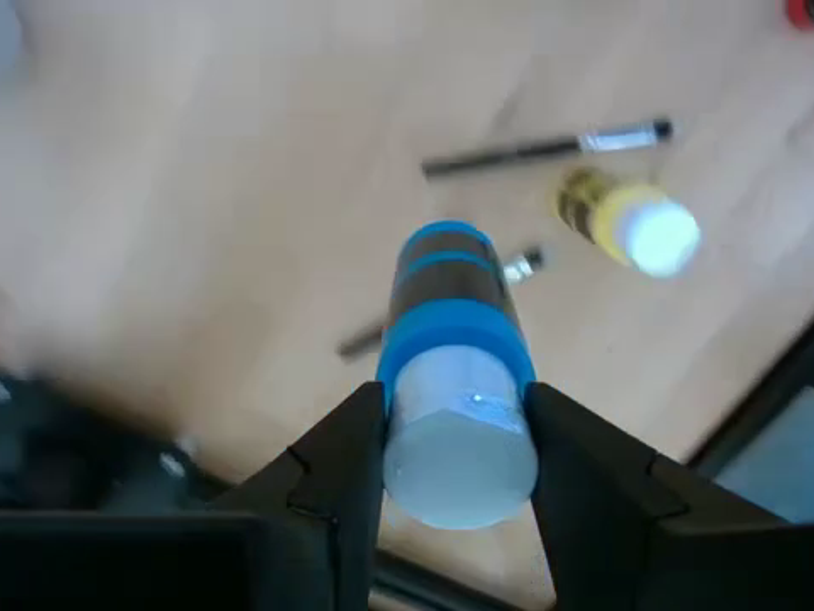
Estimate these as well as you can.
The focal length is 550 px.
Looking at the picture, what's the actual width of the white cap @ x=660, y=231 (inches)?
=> 1in
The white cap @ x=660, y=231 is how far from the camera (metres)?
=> 0.21m
